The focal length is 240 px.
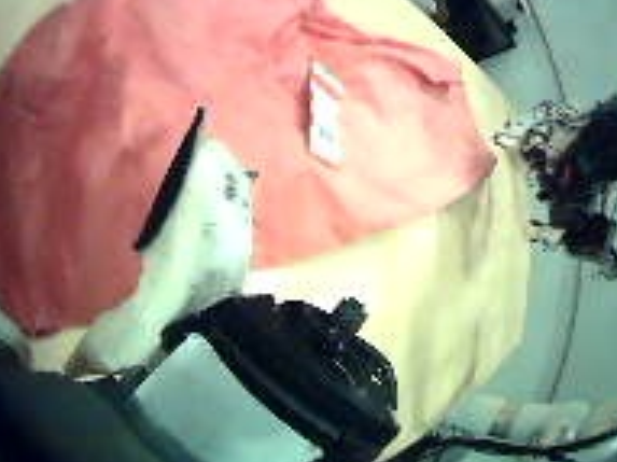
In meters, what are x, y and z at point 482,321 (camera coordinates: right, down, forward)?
(0.323, 0.210, 0.425)

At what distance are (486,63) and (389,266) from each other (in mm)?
1512

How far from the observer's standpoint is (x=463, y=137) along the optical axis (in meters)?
0.335

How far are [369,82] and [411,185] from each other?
0.121 metres

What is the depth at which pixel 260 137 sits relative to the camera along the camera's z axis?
0.498ft

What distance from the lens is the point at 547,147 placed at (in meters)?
0.208

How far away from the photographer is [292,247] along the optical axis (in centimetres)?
19.4

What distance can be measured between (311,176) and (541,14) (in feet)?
5.404

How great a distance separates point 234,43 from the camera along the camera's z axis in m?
0.129

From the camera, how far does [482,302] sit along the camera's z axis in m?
0.415

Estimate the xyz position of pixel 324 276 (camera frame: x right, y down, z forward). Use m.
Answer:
(0.014, 0.041, 0.229)

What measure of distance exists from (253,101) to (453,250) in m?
0.341

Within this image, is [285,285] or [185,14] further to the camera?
[285,285]

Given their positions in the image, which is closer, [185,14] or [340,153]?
[185,14]

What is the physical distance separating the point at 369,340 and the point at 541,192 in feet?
0.939

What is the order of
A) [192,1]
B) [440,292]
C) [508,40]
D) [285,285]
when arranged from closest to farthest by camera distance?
[192,1]
[285,285]
[440,292]
[508,40]

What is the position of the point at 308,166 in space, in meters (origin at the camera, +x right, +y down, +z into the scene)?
(-0.001, -0.045, 0.173)

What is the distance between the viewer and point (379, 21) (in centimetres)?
23.0

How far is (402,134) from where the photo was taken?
0.252 m

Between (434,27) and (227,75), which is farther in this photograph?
(434,27)

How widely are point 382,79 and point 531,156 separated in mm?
243

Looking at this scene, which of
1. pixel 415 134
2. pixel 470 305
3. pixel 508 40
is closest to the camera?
pixel 415 134

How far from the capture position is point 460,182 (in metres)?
0.299
